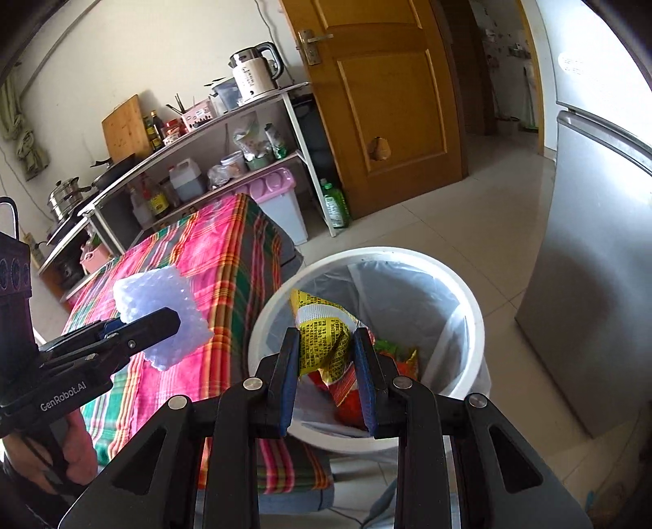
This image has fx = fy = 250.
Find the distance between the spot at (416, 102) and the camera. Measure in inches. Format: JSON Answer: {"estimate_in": 38.4}
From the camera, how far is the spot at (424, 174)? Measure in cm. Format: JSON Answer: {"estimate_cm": 123.0}
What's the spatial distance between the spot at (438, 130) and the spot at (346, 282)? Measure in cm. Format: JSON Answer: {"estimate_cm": 123.3}
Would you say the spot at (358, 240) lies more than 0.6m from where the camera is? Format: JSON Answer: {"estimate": true}
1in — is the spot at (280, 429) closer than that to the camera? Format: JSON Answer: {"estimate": false}
